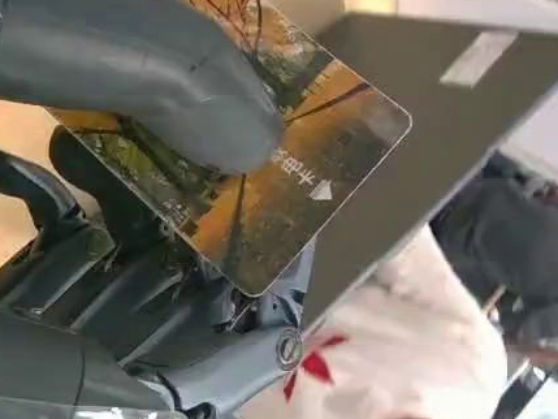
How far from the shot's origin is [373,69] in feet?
1.445

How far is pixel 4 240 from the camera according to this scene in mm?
427

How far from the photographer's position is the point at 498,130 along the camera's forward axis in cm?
32.8

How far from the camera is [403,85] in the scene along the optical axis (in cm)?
40.6

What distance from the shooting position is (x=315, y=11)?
1.719ft

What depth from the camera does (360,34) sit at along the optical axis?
1.630ft

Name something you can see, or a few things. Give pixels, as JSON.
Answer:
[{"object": "card", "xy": [290, 175]}]

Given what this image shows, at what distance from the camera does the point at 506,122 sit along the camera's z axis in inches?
12.98
